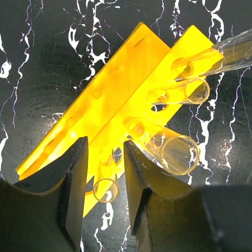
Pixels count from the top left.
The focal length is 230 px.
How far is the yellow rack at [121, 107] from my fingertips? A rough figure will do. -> 5 cm
